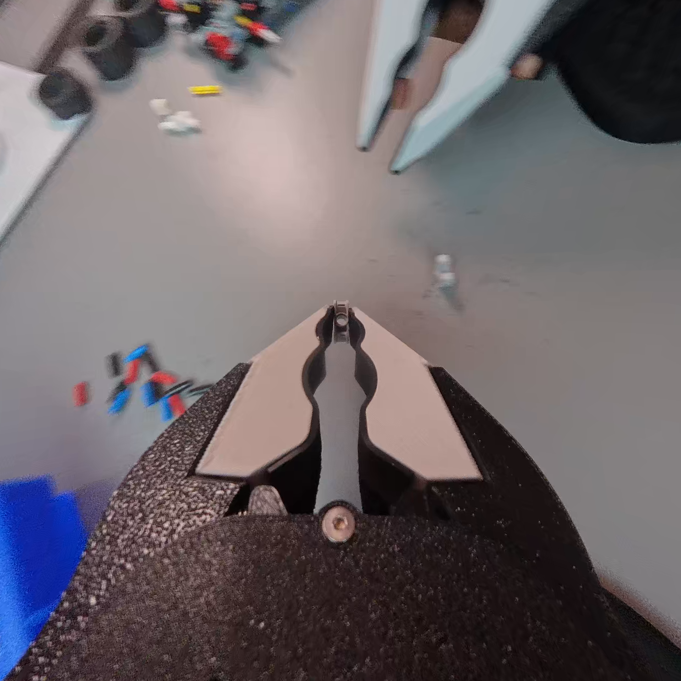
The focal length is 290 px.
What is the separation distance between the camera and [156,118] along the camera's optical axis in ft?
0.80

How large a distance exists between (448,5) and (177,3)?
233mm

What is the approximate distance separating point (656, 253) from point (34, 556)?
0.38 meters

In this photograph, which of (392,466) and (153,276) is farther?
(153,276)

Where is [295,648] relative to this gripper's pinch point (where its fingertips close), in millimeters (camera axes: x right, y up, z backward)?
(-6, -56, 114)

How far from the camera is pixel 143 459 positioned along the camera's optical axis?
6.8 cm

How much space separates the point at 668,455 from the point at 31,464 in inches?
15.09

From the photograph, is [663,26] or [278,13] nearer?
[663,26]

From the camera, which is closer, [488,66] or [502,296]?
[488,66]

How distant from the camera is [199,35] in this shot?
230mm

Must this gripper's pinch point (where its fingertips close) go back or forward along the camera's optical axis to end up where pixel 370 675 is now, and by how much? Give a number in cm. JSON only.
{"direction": "back", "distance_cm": 11.6}

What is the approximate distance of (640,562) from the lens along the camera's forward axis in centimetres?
14.1

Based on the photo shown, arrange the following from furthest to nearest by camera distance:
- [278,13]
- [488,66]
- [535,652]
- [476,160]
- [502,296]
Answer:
1. [278,13]
2. [476,160]
3. [502,296]
4. [488,66]
5. [535,652]

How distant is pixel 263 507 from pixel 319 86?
0.969ft

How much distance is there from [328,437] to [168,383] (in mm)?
114

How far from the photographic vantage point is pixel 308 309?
19.3 centimetres

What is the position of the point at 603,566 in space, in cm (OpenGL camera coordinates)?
(13.2, -11.3, -14.3)

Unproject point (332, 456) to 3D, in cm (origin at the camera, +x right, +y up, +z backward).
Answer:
(-0.5, -6.9, -17.1)

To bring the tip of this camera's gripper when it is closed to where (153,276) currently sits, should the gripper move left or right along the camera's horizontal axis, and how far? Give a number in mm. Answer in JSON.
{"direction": "left", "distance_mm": 139}

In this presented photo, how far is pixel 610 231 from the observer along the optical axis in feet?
0.59

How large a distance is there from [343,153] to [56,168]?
0.818ft

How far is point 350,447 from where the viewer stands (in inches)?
6.73

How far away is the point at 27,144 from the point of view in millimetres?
250

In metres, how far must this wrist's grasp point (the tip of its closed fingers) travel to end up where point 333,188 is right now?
0.11

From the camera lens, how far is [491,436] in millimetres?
73

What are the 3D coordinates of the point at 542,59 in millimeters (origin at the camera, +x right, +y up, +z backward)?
(102, 142, -144)

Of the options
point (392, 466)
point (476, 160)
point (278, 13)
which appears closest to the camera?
point (392, 466)
